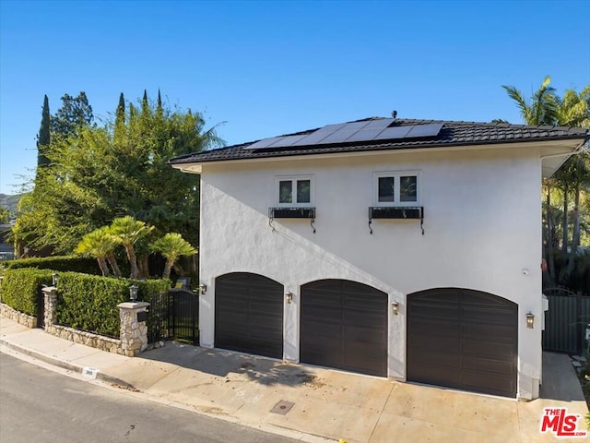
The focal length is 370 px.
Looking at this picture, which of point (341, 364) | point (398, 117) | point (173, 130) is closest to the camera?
point (341, 364)

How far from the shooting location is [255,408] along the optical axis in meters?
7.47

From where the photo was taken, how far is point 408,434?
6453mm

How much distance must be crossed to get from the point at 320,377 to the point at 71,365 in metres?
6.59

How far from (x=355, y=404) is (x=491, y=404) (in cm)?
280

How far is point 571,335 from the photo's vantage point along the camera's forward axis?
34.3 feet

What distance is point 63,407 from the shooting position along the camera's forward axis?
746 cm

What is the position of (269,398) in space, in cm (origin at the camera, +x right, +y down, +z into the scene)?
(-55, 380, 786)

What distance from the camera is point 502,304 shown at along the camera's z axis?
786 cm

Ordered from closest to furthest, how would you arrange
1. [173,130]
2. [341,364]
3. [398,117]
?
[341,364]
[398,117]
[173,130]

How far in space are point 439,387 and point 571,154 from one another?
587cm

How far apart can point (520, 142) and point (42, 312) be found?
15394 mm

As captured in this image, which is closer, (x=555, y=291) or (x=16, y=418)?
(x=16, y=418)

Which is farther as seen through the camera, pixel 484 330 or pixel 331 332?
pixel 331 332

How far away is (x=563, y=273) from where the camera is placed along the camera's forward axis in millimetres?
15344

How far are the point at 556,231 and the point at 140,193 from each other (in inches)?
831

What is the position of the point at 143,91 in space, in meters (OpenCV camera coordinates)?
(-10.74, -9.17, 25.86)

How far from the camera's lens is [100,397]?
8.02 m

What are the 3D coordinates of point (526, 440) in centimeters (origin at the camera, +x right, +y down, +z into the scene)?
(396, 374, 624)

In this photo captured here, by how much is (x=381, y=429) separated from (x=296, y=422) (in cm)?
157

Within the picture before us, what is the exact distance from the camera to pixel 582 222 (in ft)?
68.8

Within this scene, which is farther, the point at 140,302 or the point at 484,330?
the point at 140,302

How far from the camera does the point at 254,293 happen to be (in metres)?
10.5
